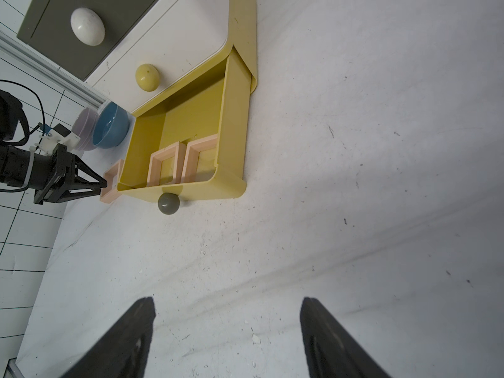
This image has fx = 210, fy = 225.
How far into the scene is the blue bowl at (x=112, y=126), counting from the camera?
~0.479 metres

The yellow knob at (x=147, y=75): how wide?
~0.028 metres

Camera distance of the yellow knob at (x=147, y=75)?
~0.253 metres

